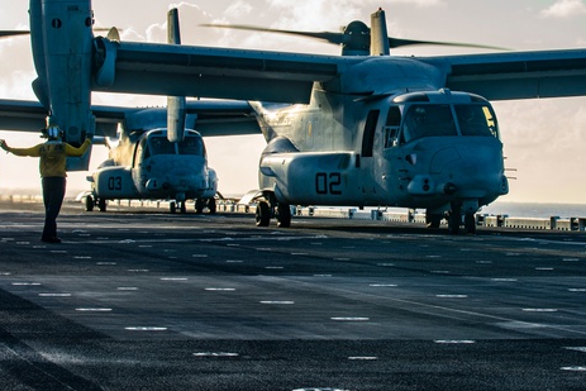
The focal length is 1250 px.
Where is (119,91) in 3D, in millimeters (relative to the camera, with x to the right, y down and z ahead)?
(-5371, -3233, 39291)

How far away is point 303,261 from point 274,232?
48.5ft

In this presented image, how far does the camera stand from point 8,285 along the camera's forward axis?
1461cm

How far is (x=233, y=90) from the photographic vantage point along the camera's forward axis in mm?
40102

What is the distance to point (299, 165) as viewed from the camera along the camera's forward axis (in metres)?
38.0

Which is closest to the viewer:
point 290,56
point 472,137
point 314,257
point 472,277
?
point 472,277

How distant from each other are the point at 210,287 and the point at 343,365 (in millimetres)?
6996

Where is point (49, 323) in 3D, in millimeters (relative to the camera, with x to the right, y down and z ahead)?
(-1970, 1033, 10467)

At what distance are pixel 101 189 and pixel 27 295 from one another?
5143cm

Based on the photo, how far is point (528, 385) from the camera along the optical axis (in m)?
7.21

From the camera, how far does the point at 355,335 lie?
981 cm

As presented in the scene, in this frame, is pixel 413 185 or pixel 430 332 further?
pixel 413 185

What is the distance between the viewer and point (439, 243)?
2787 cm

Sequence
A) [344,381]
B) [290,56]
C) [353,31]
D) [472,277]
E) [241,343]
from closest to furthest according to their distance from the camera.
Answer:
[344,381], [241,343], [472,277], [290,56], [353,31]

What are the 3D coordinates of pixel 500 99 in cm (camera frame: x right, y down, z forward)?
(725, -335, 4341)

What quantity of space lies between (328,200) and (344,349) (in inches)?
1107

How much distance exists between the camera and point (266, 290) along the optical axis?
14.6 m

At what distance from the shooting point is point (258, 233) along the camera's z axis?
34292 mm

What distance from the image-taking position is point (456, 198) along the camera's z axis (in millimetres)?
32138

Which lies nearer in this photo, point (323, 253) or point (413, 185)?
point (323, 253)

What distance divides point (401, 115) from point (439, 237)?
3378mm

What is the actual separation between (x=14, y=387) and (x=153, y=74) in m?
32.4

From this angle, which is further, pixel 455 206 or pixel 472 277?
pixel 455 206
